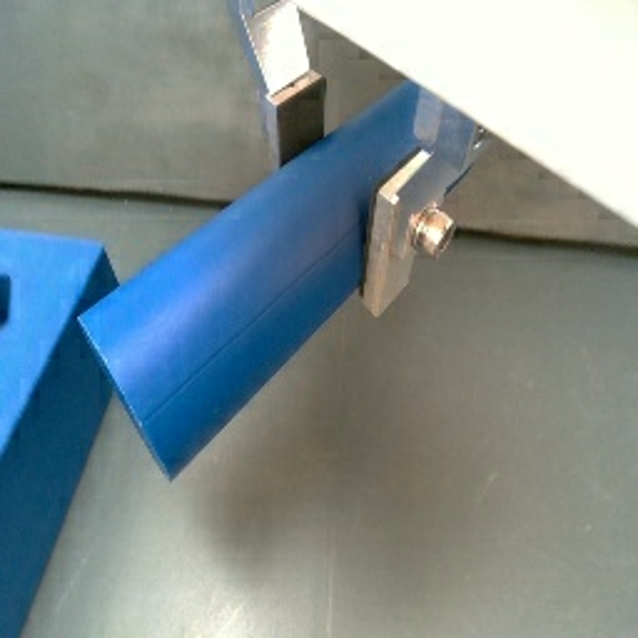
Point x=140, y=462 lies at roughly 191 mm from the camera.
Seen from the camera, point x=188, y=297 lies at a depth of 108 mm.
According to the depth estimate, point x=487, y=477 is 189 mm from the camera.
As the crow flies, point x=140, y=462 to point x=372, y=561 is 116 mm.
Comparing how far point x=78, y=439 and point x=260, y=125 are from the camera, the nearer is point x=78, y=439.
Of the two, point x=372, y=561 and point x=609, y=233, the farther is point x=609, y=233.
